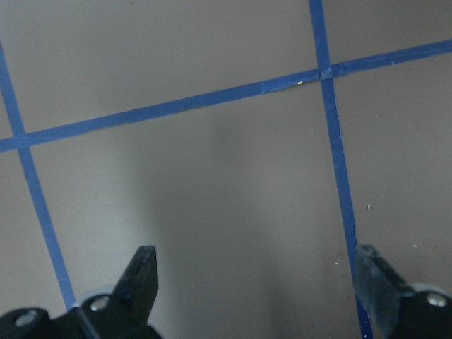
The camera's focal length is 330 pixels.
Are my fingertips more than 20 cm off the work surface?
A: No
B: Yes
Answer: A
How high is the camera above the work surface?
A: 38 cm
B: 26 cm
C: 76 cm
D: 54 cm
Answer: B
